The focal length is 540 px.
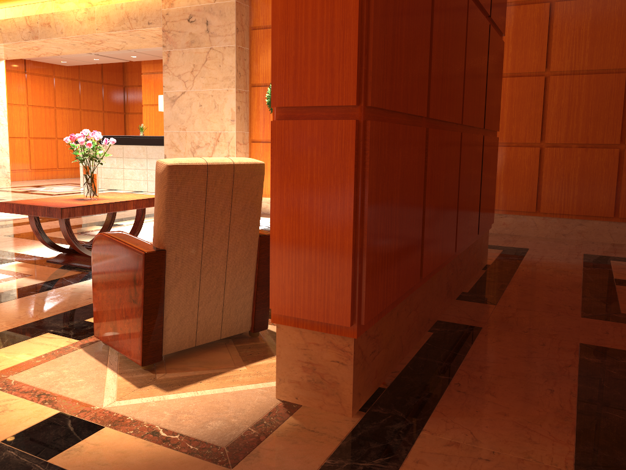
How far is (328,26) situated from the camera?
1.90 meters

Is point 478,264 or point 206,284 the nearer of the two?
point 206,284

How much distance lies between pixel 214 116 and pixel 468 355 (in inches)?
235

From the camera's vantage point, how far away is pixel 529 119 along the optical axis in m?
6.25

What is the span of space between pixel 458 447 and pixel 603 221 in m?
5.05

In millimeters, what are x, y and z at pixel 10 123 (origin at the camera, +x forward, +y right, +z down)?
(13146, -7351, -2182)

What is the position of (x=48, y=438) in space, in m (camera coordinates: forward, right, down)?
(1.89, -0.92, 0.79)

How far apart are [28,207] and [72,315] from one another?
4.55ft

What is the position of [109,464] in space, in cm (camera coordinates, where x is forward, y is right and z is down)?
(175, -66, 81)

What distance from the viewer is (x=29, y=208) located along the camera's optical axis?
4.18m

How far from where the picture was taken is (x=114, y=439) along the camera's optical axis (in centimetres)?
190

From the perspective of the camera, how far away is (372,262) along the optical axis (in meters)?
2.05

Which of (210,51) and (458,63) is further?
(210,51)

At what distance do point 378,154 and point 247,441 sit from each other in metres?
1.13

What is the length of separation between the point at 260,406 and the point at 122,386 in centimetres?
62

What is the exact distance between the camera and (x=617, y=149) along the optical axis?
589 cm

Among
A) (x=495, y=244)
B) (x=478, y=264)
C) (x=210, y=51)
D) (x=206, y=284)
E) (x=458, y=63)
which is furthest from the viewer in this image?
(x=210, y=51)

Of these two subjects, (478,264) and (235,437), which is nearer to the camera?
(235,437)

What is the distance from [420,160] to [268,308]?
1.11m

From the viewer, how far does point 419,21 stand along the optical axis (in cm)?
236

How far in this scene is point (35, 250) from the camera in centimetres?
510

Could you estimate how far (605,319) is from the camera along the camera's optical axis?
332cm

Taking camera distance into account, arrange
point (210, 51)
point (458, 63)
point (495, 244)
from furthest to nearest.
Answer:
point (210, 51) → point (495, 244) → point (458, 63)
